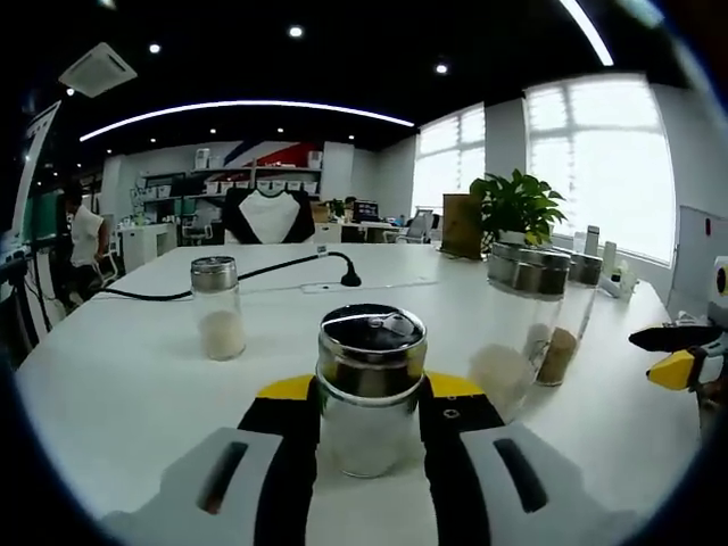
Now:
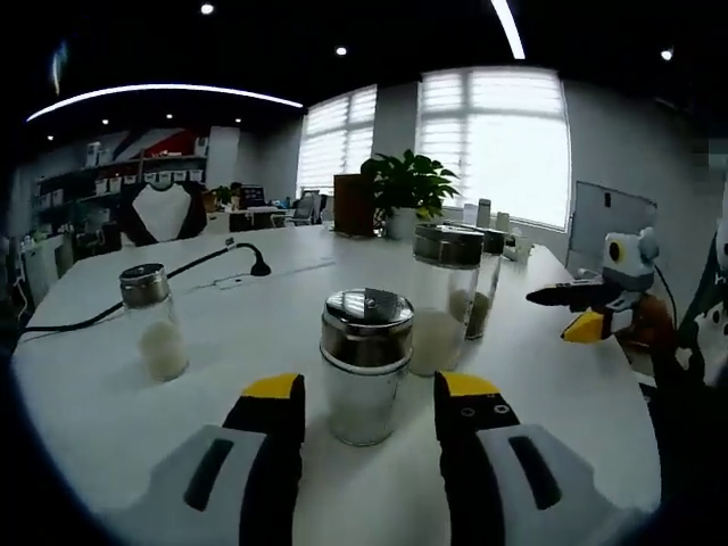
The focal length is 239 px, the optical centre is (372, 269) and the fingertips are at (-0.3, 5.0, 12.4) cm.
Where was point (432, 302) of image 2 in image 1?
[507, 338]
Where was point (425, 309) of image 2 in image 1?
[492, 346]
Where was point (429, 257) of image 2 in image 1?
[502, 282]
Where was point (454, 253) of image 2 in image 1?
[534, 278]
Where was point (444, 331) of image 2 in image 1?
[509, 372]
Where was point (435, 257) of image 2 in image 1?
[508, 282]
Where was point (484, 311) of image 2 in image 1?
[568, 353]
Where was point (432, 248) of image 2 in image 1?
[507, 270]
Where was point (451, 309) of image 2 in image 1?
[527, 348]
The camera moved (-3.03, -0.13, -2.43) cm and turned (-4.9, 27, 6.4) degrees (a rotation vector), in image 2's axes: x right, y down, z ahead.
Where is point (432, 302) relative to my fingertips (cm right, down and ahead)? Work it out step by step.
In image 1: (507, 338)
Lens distortion: too large to triangulate
Depth: about 16.5 cm
Right of the camera: about 4.3 cm
Down from the camera: about 2.3 cm
From the fingertips = (right, down, depth) - fingertips = (4.3, 2.3, 16.5) - (-0.3, 5.0, 12.4) = (4.6, -2.7, 4.1) cm
Between the fingers? no
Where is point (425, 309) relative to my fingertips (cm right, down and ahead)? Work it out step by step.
In image 1: (492, 346)
Lens distortion: too large to triangulate
Depth: about 16.9 cm
Right of the camera: about 3.9 cm
Down from the camera: about 2.9 cm
From the fingertips = (right, down, depth) - fingertips = (3.9, 2.9, 16.9) - (-0.3, 5.0, 12.4) = (4.2, -2.1, 4.5) cm
Between the fingers? no
